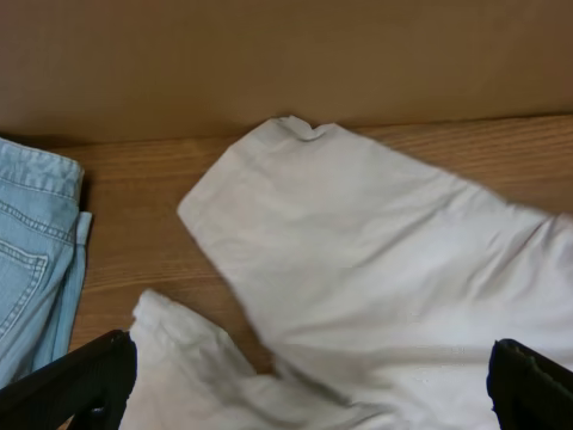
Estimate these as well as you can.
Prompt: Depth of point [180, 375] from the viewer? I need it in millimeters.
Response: about 377 millimeters

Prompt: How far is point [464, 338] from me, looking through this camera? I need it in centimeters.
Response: about 36.6 centimeters

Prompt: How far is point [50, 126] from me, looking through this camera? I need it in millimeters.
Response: about 425 millimeters

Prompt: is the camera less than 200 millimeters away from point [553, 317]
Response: nope

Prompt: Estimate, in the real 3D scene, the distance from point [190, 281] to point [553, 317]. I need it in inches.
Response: about 14.5 inches

